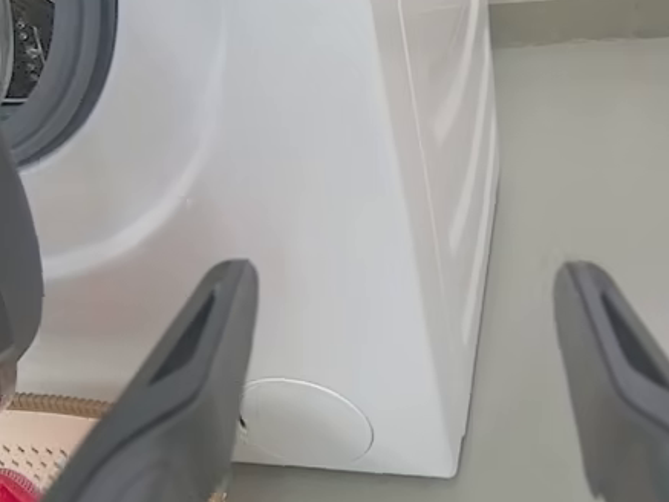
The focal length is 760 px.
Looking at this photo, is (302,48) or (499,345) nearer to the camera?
(302,48)

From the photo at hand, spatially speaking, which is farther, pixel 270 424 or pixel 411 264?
pixel 270 424

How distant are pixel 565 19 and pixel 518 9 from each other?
0.242 ft

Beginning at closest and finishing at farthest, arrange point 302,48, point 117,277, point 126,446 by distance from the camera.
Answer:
point 126,446 < point 302,48 < point 117,277

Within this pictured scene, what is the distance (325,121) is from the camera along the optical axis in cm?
38.5

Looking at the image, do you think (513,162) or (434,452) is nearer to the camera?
(434,452)

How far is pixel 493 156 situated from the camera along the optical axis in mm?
842

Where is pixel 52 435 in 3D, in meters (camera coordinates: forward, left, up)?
(0.574, 0.209, -0.136)

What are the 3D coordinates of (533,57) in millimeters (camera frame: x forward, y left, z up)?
(1155, -312, 305)

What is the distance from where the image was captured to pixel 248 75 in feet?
1.244

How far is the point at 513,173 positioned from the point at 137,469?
0.880 meters

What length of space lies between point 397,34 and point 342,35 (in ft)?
0.142

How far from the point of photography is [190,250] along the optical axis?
1.546ft

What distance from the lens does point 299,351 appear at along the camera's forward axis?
20.15 inches

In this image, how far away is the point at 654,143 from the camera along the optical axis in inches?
35.71

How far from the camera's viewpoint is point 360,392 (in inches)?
20.74

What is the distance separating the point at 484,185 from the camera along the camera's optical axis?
29.09 inches

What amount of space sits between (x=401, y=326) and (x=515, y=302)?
0.983 feet

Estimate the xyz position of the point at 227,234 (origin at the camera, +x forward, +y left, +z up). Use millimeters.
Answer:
(455, 64, 10)

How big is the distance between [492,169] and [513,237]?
0.272 feet

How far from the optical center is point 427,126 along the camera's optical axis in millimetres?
449

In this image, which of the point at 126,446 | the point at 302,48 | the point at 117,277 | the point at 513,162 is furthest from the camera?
the point at 513,162

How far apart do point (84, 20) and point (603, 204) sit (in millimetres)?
620
